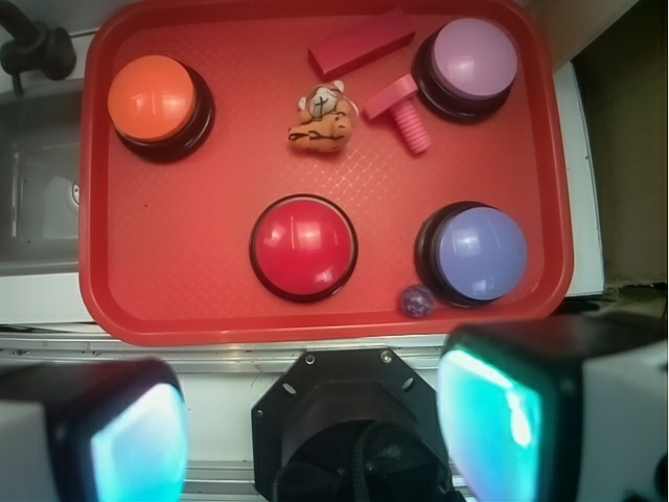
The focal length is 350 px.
In the real scene, pixel (328,209) and pixel (370,44) are separated by 15 centimetres, point to point.
The distance between the camera and pixel (589,30) comes out to 23 centimetres.
The z-distance from the camera to pixel (358,235) is 29 centimetres.
The camera is separated from pixel (160,219) by 29 centimetres.
The distance from pixel (160,219) to pixel (589,30) is 37 centimetres.
Measured point to point, pixel (429,233) and pixel (91,146) are 29 centimetres apart.
From the viewpoint of this photo, pixel (429,233) is 28 centimetres away.
Pixel (91,146) is at a depth of 28 centimetres.
